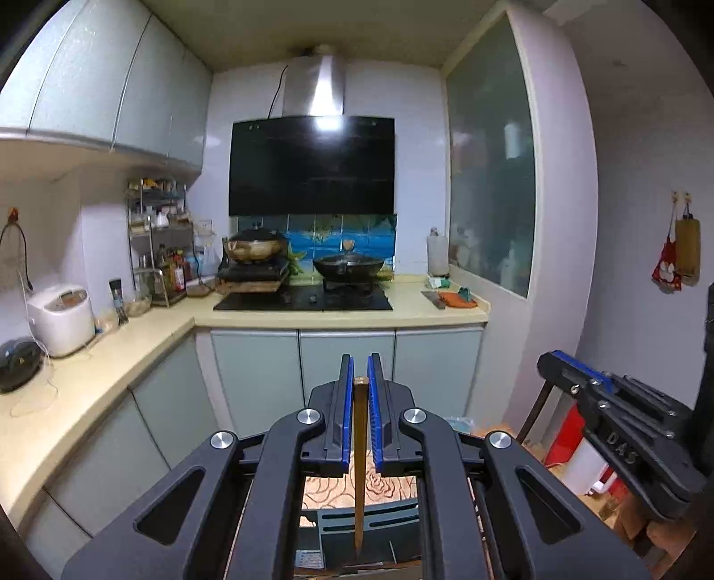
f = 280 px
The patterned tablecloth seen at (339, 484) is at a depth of 427 mm.
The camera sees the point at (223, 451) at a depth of 60 mm.
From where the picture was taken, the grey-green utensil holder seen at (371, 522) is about 218 mm away.
